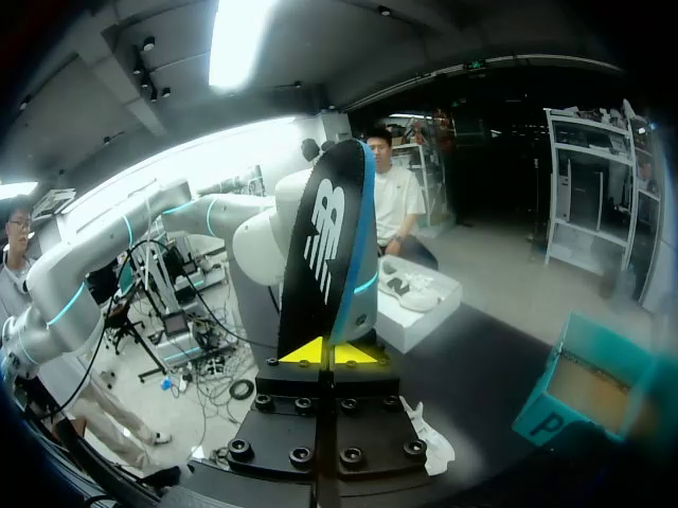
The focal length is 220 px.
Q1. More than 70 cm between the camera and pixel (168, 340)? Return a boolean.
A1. true

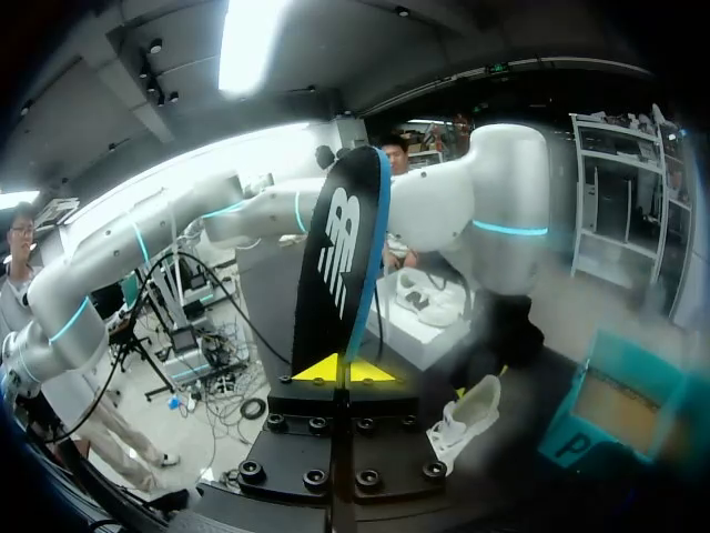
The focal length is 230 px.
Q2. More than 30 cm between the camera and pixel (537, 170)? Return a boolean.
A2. false

